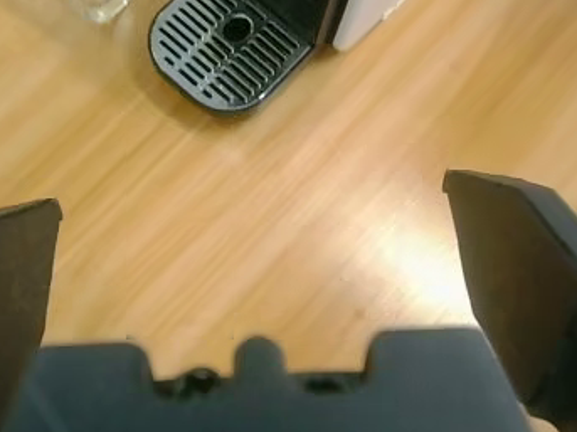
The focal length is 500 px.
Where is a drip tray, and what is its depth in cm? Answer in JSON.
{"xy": [221, 46], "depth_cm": 30.0}
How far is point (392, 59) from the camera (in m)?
0.33
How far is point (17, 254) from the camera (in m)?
0.10
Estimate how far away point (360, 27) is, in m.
0.31
